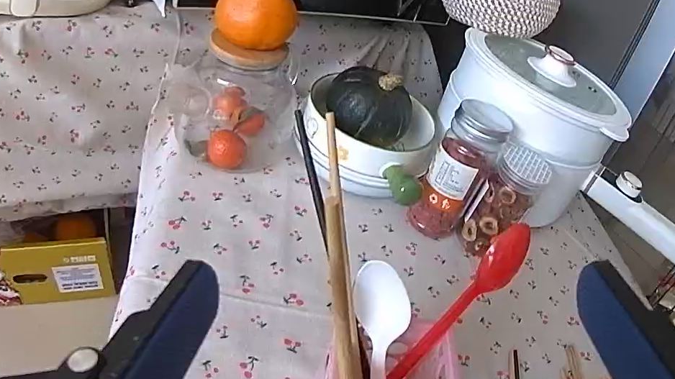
(1) Toward the squash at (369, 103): must the red spoon at (496, 268) shift left or right in the frame?
Solution: left
(2) Looking at this image, is the white spoon at (381, 300) placed to the right or the left of the red spoon at (496, 268)?
Solution: left
(3) Is the squash narrow enough for a parallel gripper with a 5 inches stroke?
Solution: Yes.
(4) depth check: moving the red spoon at (496, 268) to the squash, does it go closer to the camera or farther from it?
Solution: farther
(5) On screen, must the white spoon at (381, 300) move down or up to reach the squash?
Solution: up
(6) If someone dragged the squash to the white spoon at (381, 300), would that drag bring the object closer to the camera or farther from it?
Solution: closer
(7) On screen, must the red spoon at (496, 268) move down or up to reach the squash?
Solution: up
